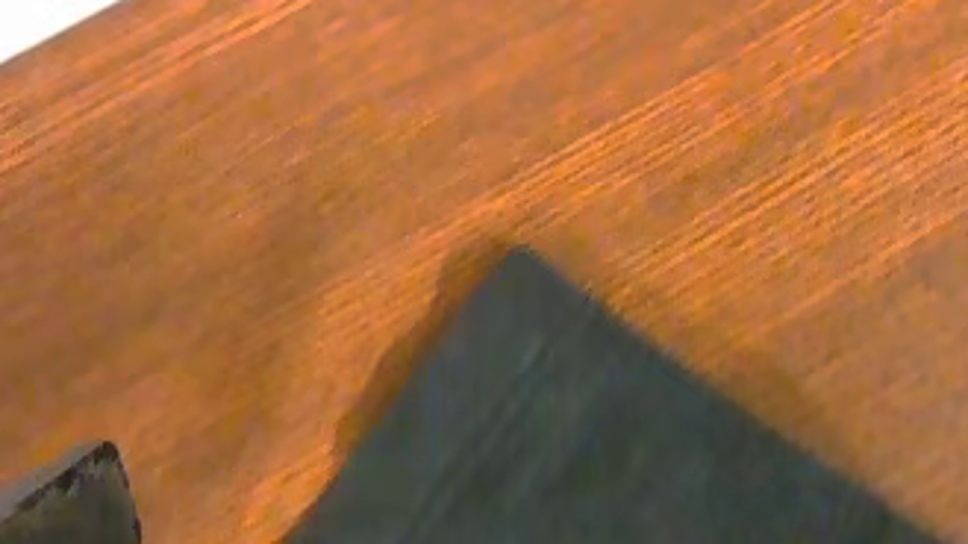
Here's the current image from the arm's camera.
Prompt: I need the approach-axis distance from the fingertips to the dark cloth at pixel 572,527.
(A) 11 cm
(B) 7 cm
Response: (B)

